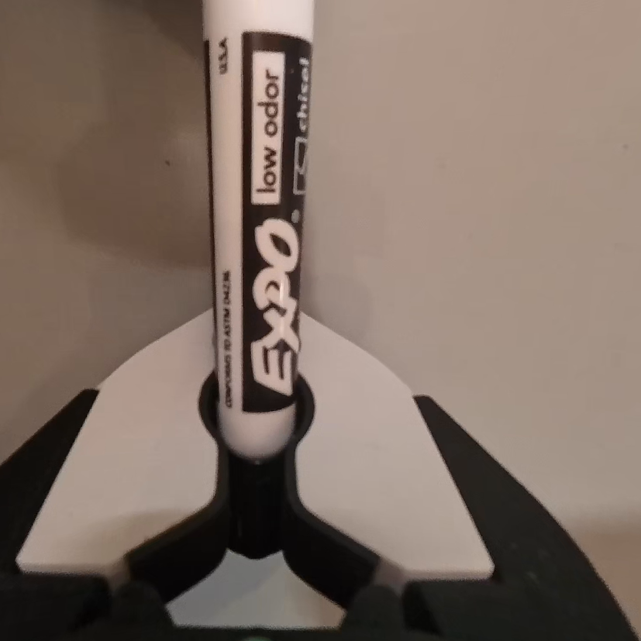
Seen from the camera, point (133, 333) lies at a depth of 5.7 in.
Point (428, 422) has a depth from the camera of 3.6 in.
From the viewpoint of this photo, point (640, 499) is 6.6 in away.
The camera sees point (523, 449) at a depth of 6.4 in.
